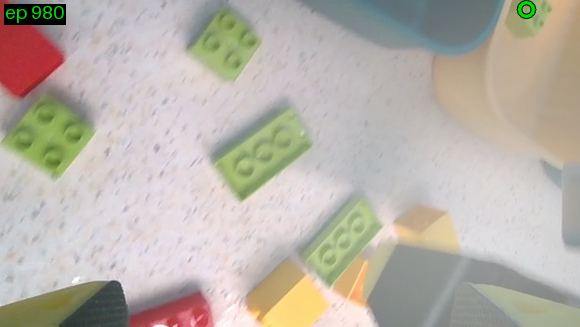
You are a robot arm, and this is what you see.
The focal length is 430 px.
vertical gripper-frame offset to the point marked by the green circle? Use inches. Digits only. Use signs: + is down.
-0.5
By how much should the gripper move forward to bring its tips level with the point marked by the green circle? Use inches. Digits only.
12.2
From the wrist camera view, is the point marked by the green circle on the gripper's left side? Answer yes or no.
No.
